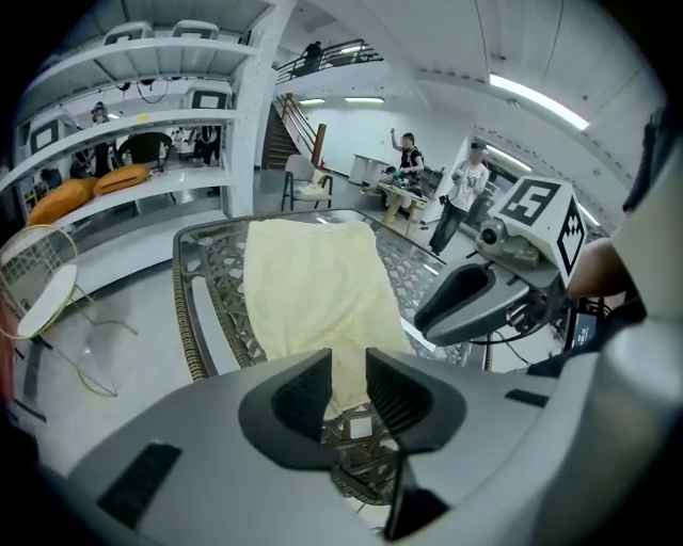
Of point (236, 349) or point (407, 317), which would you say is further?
point (407, 317)

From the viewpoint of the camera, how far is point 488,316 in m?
0.102

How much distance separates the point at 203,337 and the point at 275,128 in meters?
5.205

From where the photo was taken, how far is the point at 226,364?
0.144 m

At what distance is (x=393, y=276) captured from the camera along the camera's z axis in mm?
369

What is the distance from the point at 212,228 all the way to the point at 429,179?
4.201m

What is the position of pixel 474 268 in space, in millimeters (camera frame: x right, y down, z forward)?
(140, -4, 145)

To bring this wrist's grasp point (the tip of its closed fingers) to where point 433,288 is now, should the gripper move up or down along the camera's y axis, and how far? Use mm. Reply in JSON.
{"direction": "up", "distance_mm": 35}

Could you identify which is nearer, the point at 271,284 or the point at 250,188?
the point at 271,284

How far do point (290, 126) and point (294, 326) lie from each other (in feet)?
19.281

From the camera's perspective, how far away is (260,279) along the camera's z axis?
0.232m

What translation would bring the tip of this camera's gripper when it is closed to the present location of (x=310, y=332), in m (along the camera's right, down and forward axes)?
(-0.047, 0.017, 0.068)

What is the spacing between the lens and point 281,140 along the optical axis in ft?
11.198

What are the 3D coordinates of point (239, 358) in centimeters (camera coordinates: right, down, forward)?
(-12.0, 10.1, 15.4)

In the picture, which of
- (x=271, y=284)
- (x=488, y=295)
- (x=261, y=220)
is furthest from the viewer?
(x=261, y=220)

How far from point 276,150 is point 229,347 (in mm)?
4703

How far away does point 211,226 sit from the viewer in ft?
1.053

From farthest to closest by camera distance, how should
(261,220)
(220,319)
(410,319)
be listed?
1. (261,220)
2. (410,319)
3. (220,319)

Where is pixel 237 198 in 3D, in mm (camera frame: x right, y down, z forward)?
(-919, -638, 1182)

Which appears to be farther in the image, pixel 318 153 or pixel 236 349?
pixel 318 153

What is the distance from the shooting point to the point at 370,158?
3.614m

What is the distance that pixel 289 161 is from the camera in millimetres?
1405

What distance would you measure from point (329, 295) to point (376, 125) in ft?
16.153

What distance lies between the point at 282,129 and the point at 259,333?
5436 millimetres

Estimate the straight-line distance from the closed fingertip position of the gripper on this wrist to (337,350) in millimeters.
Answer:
70

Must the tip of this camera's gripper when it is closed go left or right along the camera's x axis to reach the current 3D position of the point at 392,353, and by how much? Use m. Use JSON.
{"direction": "right", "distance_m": 0.025}

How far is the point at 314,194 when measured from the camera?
149.4 cm
